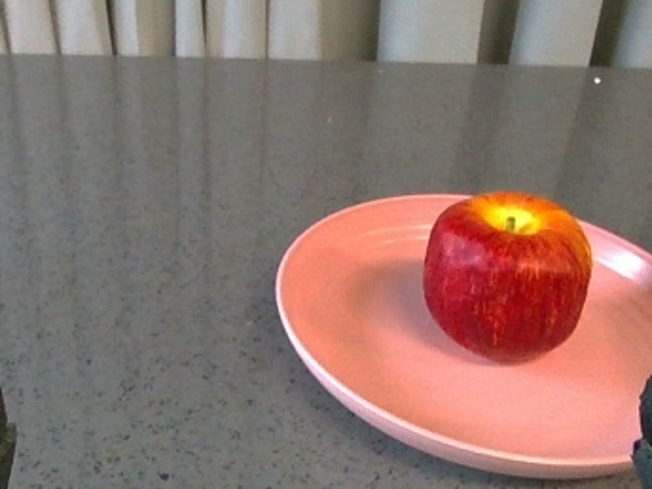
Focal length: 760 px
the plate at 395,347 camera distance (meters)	0.356
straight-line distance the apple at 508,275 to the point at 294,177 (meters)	0.234
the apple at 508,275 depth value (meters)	0.312
